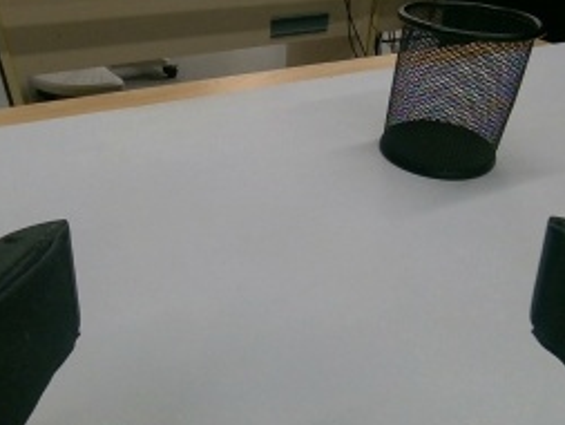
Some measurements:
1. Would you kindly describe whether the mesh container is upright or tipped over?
Standing upright
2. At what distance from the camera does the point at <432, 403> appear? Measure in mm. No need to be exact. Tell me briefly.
Around 195mm.
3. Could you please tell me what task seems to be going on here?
A gripper appears to be positioned over a table, possibly to handle something on it.
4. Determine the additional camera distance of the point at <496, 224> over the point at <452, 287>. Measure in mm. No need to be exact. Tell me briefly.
It's 47mm farther away.
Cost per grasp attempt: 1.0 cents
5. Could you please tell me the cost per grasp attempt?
The cost per grasp attempt is 1.0 cents.
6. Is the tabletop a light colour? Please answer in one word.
Yes
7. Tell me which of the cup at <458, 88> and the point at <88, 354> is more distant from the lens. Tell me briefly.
I'd go with the cup at <458, 88>.
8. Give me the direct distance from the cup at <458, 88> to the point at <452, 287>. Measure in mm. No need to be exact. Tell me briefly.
Roughly 129mm.
